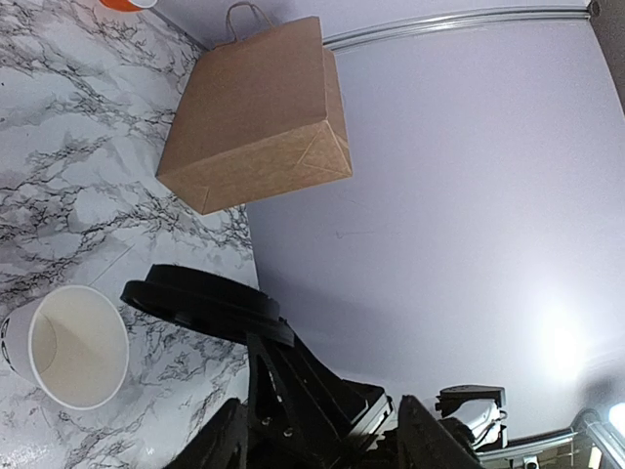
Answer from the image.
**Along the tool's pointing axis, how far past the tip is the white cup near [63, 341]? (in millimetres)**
109 mm

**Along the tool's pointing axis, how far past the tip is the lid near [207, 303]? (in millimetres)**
41 mm

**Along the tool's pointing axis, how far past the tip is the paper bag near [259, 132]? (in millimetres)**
343 mm

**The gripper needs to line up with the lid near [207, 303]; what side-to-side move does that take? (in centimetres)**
4.5 cm left

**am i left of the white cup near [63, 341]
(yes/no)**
No

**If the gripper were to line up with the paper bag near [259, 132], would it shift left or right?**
Left

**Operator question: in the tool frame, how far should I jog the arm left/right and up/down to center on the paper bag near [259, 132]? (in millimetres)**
74 mm left and 47 mm up

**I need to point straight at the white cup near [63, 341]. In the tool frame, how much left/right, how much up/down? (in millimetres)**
235 mm left and 93 mm down

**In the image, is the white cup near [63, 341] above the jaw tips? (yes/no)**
Yes

